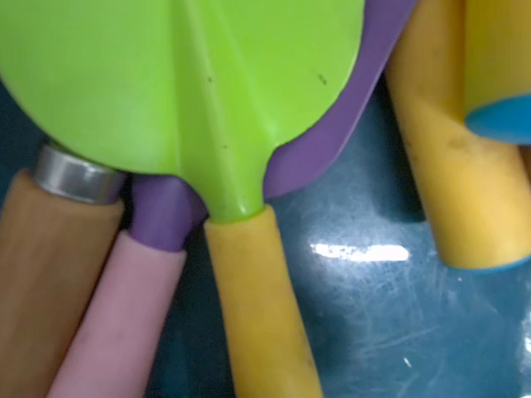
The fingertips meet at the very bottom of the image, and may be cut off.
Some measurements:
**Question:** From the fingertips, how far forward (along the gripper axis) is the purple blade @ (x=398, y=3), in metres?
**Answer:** 0.024m

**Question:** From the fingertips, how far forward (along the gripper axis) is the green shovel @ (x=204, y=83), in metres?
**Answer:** 0.010m

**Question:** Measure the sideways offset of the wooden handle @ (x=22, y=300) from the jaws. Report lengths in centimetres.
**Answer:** Left: 6.2cm

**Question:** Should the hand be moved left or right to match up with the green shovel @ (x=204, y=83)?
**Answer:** Left

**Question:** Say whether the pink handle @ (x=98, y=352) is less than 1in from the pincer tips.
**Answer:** No

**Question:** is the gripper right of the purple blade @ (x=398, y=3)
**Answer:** No

